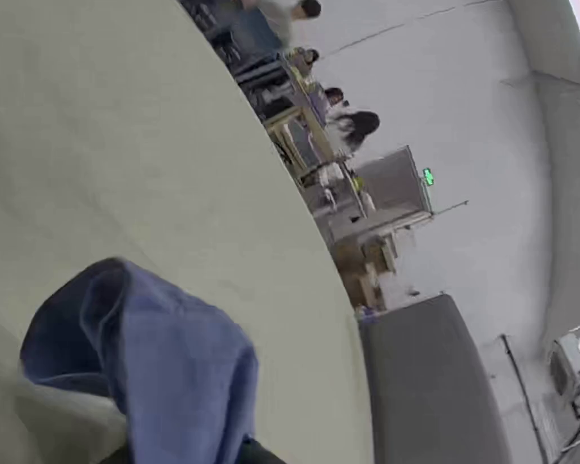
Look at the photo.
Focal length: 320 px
### Depth ordering question: the point at (131,243) in front of the point at (463,213) relative to the camera? True or false?
true

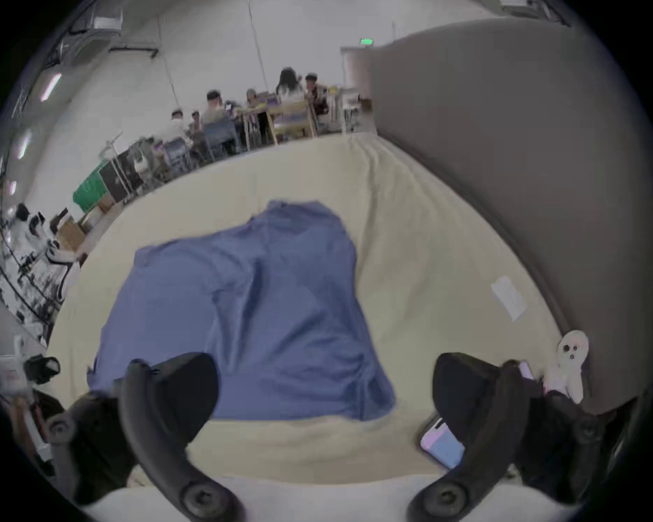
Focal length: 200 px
### Depth ordering question: the point at (213,179) in front of the point at (247,400) relative to the camera? True or false?
false

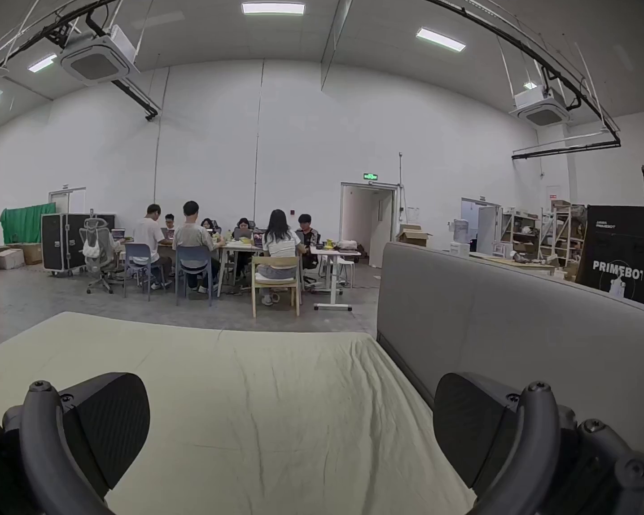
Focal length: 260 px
### Depth ordering question: the point at (70,283) in front of the point at (435,151) relative to the camera? True or false?
true

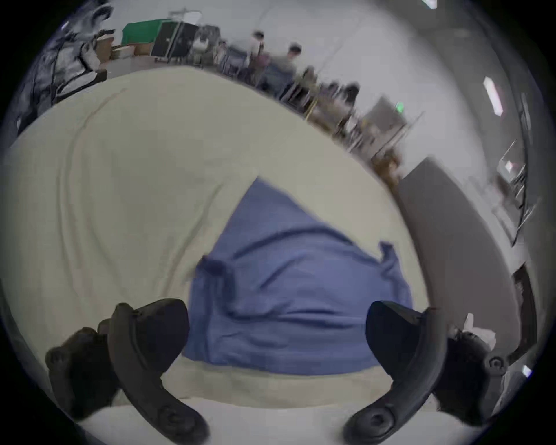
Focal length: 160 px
### Depth ordering question: the point at (338,284) in front of the point at (405,293) relative to the camera? True or false?
true

